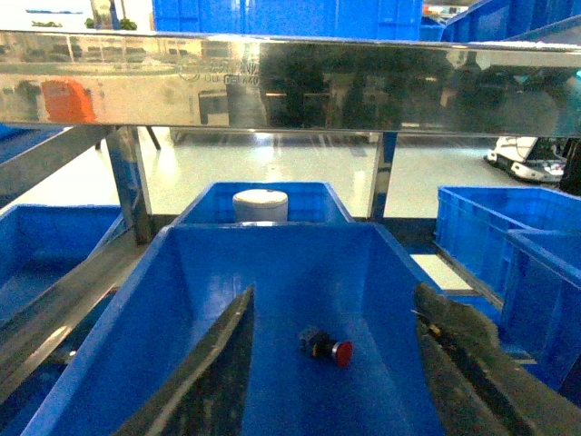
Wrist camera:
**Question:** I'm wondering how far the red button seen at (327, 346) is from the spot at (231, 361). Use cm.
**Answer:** 48.9 cm

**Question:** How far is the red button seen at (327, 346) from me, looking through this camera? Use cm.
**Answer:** 54.0 cm

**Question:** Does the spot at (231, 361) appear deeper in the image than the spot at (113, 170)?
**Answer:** No

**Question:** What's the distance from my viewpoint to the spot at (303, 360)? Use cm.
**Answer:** 54.4 cm

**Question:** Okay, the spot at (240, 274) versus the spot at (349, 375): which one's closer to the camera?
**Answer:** The spot at (349, 375)

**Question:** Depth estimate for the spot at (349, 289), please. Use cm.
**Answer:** 64.3 cm

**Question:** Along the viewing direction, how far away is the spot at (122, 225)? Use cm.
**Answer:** 103.5 cm

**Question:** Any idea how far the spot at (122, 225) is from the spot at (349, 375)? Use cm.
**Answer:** 80.3 cm

